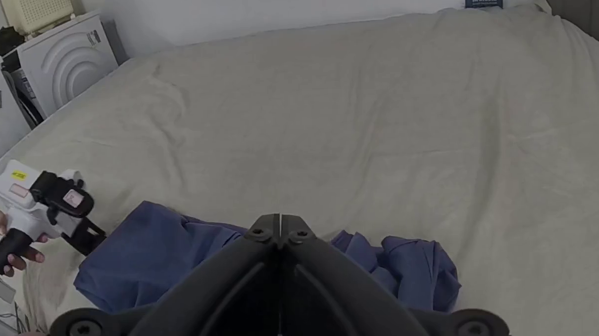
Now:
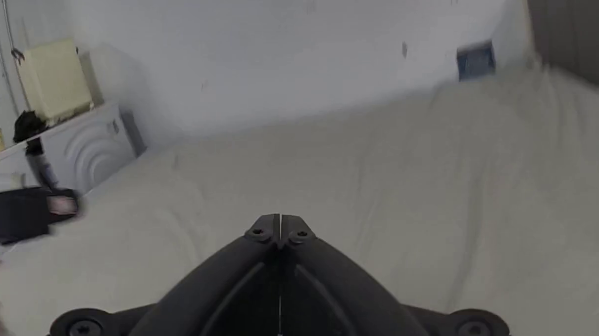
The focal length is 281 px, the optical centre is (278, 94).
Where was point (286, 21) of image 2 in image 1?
out of view
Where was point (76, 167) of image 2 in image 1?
[55, 79]
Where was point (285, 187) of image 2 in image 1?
[274, 92]
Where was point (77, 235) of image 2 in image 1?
[50, 150]
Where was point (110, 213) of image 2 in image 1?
[85, 123]
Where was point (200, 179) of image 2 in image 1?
[181, 86]
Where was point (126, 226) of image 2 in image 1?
[100, 135]
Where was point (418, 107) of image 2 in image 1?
[420, 29]
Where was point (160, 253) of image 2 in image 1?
[132, 162]
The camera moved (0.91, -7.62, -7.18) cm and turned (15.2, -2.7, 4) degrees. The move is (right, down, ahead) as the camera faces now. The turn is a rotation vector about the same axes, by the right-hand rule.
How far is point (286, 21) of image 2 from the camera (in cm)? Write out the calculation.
Match in image 1: out of view, so can't triangulate
Depth by eye ≈ 123.6 cm
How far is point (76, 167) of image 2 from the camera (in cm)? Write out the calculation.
Match in image 1: (55, 79)
Lens distortion: too large to triangulate
Depth by eye ≈ 117.4 cm
